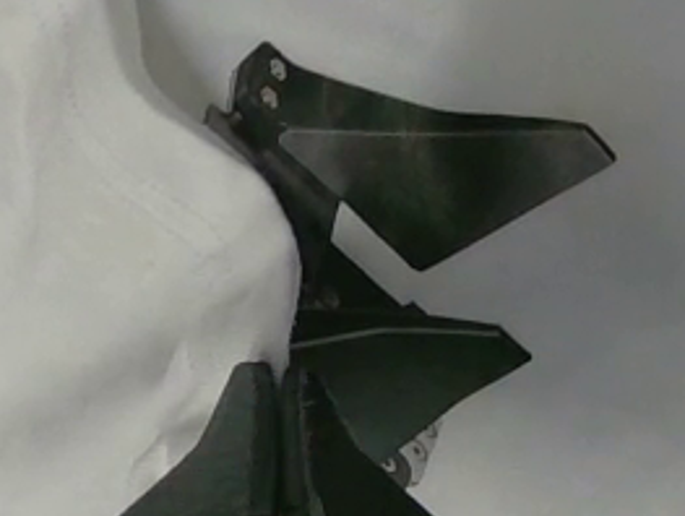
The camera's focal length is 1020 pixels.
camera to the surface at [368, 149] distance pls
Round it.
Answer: roughly 15 centimeters
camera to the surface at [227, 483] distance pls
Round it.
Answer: roughly 10 centimeters
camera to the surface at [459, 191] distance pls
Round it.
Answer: roughly 15 centimeters
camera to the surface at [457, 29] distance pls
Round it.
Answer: roughly 14 centimeters
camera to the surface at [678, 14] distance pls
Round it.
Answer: roughly 13 centimeters
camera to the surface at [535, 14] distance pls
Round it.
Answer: roughly 14 centimeters
